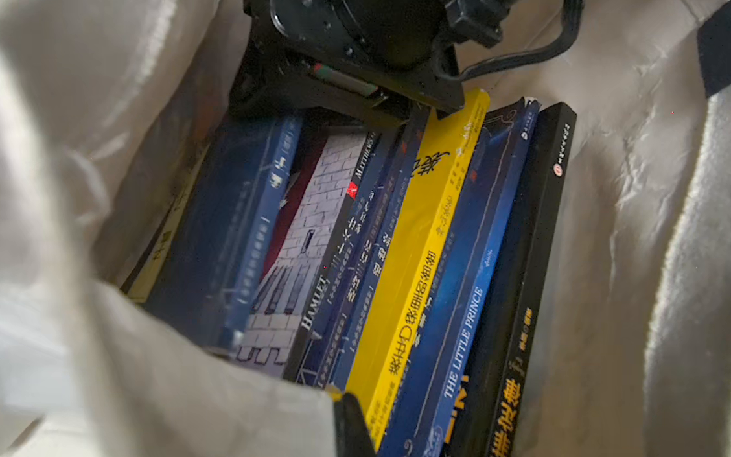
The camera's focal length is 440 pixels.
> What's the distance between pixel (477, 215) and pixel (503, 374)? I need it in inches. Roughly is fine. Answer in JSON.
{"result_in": 3}
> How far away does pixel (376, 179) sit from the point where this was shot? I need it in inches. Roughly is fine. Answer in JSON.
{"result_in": 9}
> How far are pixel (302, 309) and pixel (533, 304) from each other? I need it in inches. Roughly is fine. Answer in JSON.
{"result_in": 4}
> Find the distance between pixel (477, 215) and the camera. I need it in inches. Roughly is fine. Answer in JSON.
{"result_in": 9}
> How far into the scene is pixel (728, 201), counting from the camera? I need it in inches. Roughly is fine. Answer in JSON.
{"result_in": 5}
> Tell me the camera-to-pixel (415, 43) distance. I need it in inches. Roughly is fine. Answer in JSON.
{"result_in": 6}
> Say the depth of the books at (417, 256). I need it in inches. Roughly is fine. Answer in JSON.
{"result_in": 9}
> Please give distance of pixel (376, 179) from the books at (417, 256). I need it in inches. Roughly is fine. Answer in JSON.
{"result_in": 2}
